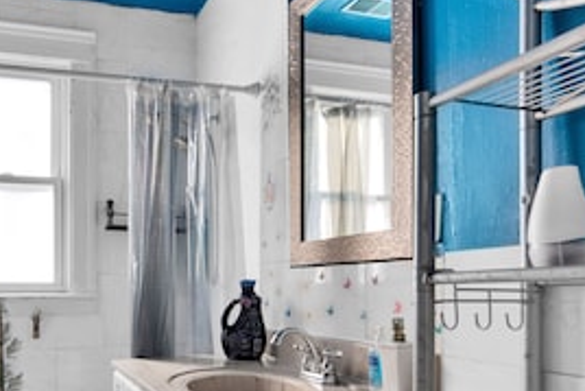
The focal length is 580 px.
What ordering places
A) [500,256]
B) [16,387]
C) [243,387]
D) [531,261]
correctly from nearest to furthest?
[531,261] < [500,256] < [243,387] < [16,387]

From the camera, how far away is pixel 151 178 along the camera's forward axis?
221 centimetres

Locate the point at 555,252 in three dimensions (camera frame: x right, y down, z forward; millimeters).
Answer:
(385, 95, 968)

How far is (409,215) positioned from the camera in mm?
1452

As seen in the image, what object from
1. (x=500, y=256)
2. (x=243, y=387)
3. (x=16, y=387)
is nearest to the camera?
(x=500, y=256)

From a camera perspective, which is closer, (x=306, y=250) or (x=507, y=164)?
(x=507, y=164)

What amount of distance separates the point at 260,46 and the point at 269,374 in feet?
3.99

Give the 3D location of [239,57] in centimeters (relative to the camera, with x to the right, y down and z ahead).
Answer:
(-24, -54, 245)

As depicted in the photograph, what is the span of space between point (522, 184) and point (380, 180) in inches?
18.8

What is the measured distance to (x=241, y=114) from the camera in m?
2.36

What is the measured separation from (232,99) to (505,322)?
5.13ft

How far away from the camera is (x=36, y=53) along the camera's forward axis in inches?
102

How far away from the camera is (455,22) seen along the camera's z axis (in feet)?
4.58

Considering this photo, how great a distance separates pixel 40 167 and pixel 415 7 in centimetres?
180

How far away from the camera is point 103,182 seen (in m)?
2.64

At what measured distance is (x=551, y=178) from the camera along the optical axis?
992 millimetres

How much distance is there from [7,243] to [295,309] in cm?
140

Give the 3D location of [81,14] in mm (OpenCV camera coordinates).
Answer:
(-993, -830, 2722)

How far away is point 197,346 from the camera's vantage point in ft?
7.14

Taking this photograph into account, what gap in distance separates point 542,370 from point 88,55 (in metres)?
2.36

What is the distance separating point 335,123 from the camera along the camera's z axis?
1.78m

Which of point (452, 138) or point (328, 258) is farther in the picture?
point (328, 258)

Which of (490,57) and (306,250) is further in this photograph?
(306,250)
